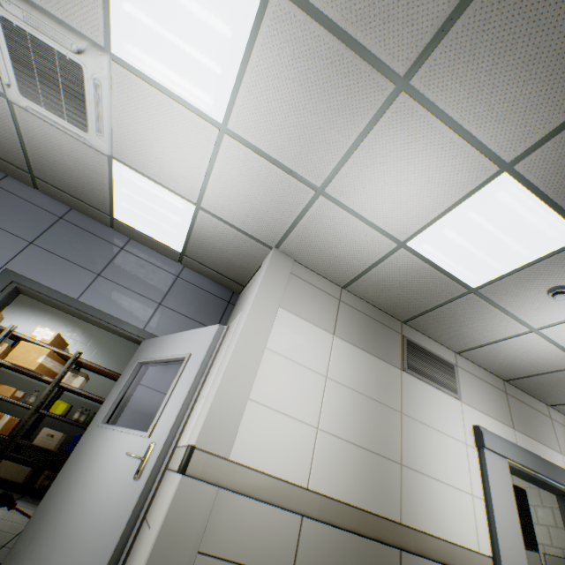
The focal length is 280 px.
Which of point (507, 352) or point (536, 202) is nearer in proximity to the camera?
point (536, 202)

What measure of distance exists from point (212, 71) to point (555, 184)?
8.80 ft

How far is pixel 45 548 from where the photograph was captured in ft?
6.44

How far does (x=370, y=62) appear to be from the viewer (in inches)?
72.5

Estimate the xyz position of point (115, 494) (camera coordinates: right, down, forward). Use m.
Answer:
(-1.11, 1.41, 1.88)

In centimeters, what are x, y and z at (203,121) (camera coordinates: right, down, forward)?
(-68, -138, 242)

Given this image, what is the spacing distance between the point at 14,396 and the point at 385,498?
20.2 feet

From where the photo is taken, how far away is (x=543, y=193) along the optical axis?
2.17m

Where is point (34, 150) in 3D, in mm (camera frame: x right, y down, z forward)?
(-2796, -1490, 3189)

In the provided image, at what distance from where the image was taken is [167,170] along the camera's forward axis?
2920mm

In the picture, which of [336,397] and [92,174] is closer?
[336,397]

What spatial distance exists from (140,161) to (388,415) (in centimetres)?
374

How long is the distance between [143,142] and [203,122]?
2.42 feet

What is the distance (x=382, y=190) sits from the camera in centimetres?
247

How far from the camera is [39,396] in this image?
18.4 feet

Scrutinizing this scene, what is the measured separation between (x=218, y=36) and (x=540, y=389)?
582cm

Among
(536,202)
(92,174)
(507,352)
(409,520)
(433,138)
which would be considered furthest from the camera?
(507,352)

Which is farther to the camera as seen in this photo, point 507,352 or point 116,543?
point 507,352

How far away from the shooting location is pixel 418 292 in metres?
3.31

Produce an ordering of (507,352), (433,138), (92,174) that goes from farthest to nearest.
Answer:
(507,352), (92,174), (433,138)

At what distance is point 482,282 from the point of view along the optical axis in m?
2.95

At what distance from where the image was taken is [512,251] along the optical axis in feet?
8.49

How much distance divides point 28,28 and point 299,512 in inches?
168
